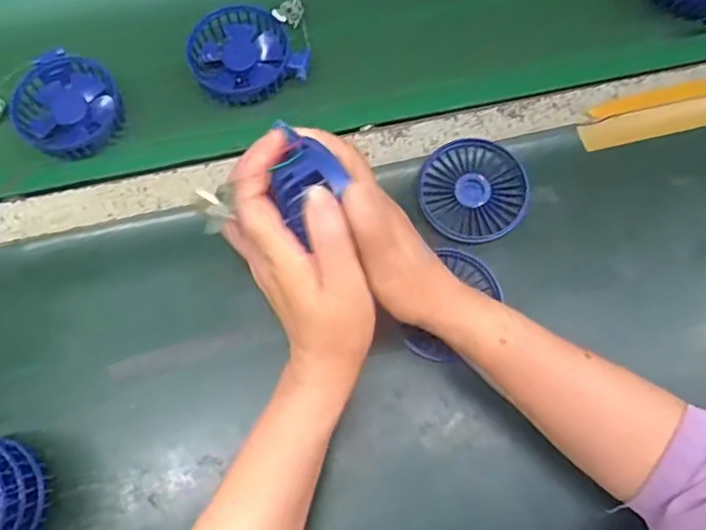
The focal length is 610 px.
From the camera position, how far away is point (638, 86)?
20.85 inches

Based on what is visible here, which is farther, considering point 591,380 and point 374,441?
point 374,441

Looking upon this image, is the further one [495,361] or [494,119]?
[494,119]

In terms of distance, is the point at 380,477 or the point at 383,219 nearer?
the point at 383,219

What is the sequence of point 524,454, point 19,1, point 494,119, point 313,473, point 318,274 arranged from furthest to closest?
point 19,1
point 494,119
point 524,454
point 313,473
point 318,274

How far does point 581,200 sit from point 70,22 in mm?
553

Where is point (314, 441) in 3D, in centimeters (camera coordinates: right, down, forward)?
(-2.3, 10.7, 36.7)

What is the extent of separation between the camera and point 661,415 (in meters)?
0.384

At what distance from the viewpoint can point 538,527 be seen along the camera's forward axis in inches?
17.61

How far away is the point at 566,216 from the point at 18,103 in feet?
1.564

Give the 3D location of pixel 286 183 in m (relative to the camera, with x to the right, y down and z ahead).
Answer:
(-0.038, -0.047, 0.349)

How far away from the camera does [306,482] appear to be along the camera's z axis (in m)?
0.377

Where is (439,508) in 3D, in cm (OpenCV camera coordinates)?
(6.6, 18.4, 46.1)

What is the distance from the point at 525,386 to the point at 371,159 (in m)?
0.229

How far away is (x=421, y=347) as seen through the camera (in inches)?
18.41

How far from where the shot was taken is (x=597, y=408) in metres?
0.380

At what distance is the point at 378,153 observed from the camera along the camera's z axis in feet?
1.698

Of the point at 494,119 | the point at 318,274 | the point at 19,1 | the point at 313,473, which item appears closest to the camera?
the point at 318,274

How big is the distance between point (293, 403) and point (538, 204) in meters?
0.288

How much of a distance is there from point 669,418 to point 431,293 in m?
0.169

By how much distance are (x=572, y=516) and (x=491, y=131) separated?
0.309 m

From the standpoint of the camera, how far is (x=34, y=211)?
508 millimetres

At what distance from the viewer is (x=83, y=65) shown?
53.5 centimetres
